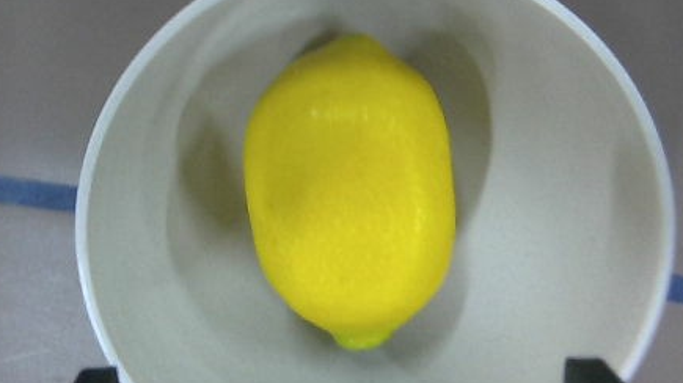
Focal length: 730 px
<question>What length does the lemon at x=347, y=143 have? Use mm.</question>
<answer>around 94 millimeters</answer>
<question>Does the lemon at x=347, y=143 stretch wider than 90 millimeters?</question>
<answer>no</answer>
<question>the depth at the bowl at x=564, y=248? Use mm.</question>
<answer>around 216 millimeters</answer>
<question>Estimate how far from the lens the lemon at x=347, y=143 is. Use mm.</question>
<answer>around 195 millimeters</answer>
